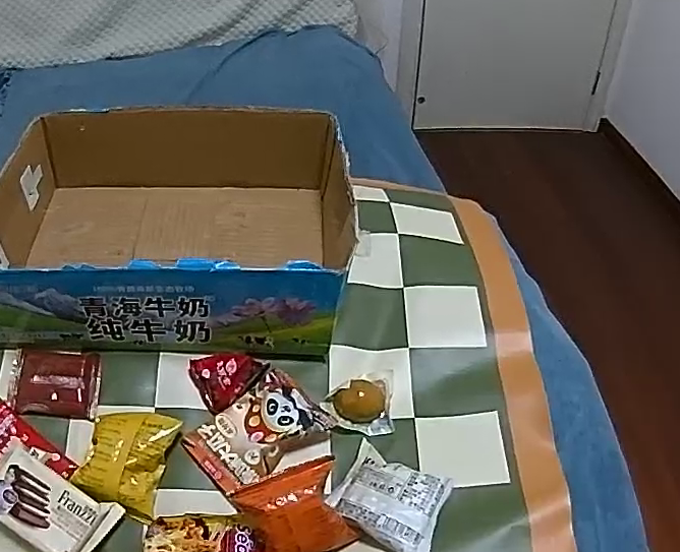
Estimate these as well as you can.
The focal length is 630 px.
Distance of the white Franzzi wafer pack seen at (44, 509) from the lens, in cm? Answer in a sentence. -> From the viewpoint of this photo, the white Franzzi wafer pack seen at (44, 509) is 47.4 cm away.
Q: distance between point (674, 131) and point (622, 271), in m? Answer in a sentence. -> The actual distance between point (674, 131) and point (622, 271) is close to 0.599 m.
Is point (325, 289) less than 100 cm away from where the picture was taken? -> Yes
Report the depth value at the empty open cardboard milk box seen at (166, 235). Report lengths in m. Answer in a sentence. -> Looking through the camera, the empty open cardboard milk box seen at (166, 235) is about 0.688 m away.
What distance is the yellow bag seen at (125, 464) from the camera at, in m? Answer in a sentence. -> In camera coordinates, the yellow bag seen at (125, 464) has a depth of 0.508 m.
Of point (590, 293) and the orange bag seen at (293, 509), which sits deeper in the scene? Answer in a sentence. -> Of the two, point (590, 293) and the orange bag seen at (293, 509), the farther is point (590, 293).
